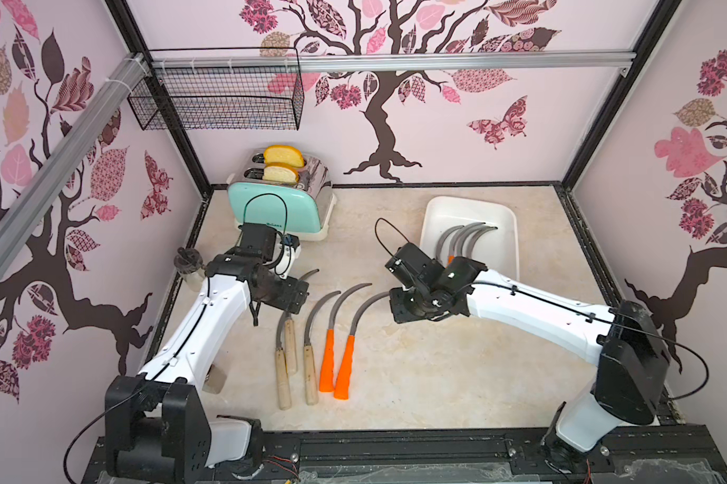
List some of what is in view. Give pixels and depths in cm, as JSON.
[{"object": "wooden handle sickle", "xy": [284, 387], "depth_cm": 83.6}, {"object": "yellow bread slice", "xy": [277, 152], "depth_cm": 101.7}, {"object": "pale bread slice", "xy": [279, 173], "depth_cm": 99.8}]
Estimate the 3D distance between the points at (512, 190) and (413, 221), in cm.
35.0
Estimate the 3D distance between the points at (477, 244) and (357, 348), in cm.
45.1
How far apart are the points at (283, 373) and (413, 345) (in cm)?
30.2
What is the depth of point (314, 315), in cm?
95.1
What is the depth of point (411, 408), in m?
0.819
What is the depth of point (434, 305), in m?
0.581
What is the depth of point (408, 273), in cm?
64.8
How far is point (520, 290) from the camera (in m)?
0.530
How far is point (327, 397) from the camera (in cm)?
82.9
